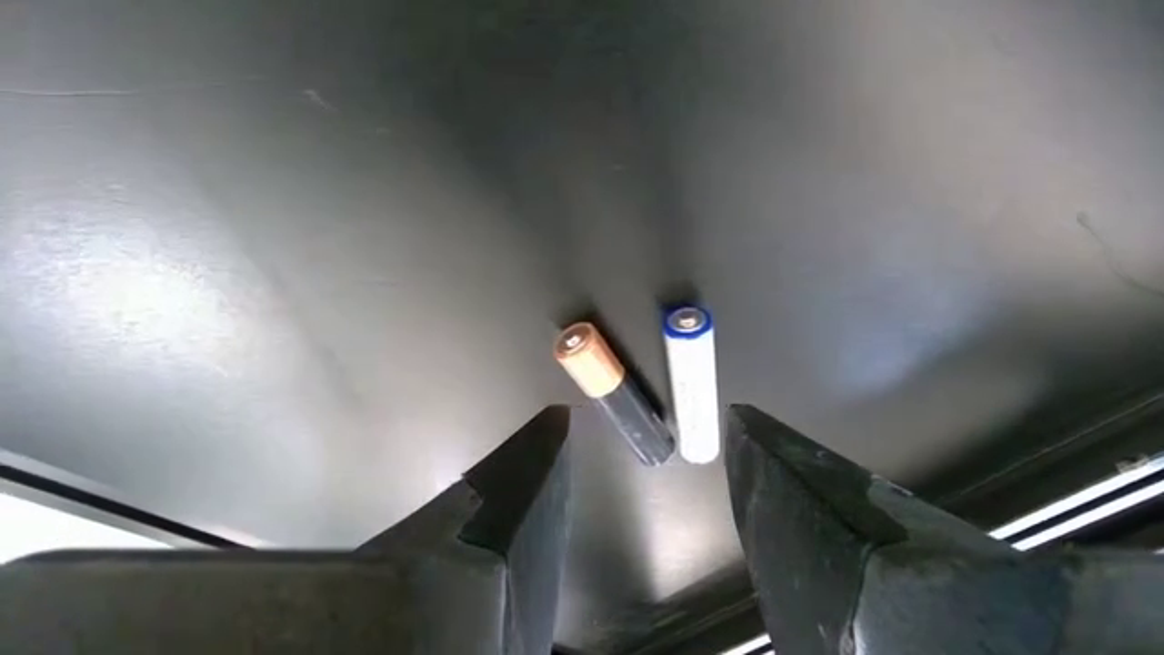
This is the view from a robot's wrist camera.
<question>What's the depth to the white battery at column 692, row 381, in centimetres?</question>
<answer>Somewhere near 12.8 centimetres.</answer>
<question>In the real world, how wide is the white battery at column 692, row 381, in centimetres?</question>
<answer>Around 1.0 centimetres across.</answer>
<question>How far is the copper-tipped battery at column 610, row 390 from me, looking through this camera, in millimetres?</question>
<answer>Close to 128 millimetres.</answer>
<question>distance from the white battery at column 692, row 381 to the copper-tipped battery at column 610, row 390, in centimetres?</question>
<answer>About 1.8 centimetres apart.</answer>
